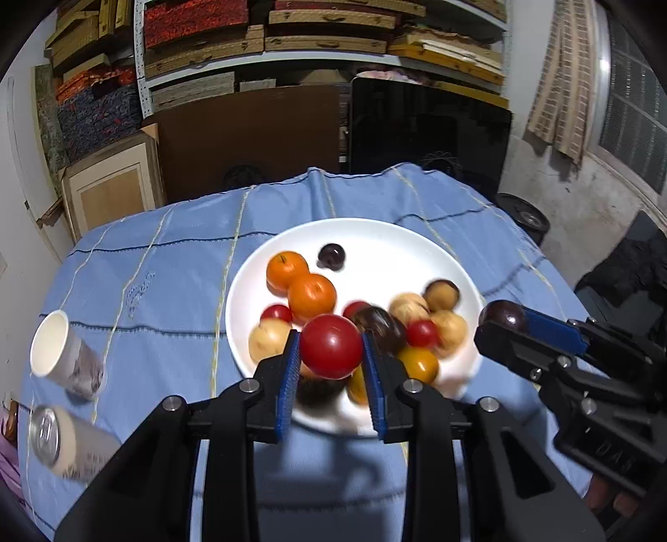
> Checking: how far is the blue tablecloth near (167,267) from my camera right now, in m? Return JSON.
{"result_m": 0.309}
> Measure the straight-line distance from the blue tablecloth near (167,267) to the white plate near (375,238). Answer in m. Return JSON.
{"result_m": 0.290}
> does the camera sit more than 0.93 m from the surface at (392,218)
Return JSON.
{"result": false}
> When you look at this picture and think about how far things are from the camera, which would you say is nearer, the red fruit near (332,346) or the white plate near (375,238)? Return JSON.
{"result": "red fruit"}
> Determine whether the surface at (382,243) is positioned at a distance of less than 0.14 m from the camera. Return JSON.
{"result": false}
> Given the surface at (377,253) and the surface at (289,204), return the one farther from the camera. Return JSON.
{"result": "surface at (289,204)"}
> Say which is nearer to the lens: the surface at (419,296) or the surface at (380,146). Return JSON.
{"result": "surface at (419,296)"}
